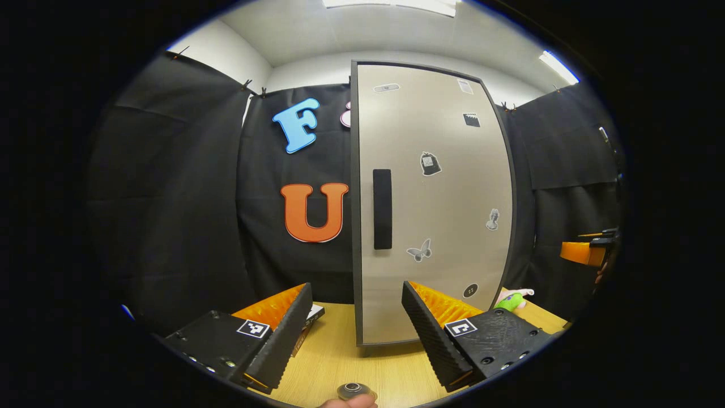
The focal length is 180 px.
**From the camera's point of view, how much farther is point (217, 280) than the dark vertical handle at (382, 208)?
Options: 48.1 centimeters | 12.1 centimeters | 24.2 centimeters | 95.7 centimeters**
24.2 centimeters

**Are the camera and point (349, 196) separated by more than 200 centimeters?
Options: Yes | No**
No

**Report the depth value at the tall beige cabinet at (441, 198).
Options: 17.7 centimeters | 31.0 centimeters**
31.0 centimeters

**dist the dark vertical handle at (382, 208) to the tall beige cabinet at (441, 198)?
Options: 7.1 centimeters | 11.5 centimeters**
11.5 centimeters

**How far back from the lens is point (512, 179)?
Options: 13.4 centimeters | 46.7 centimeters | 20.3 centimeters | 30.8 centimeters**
30.8 centimeters

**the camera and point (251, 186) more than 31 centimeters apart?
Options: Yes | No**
Yes

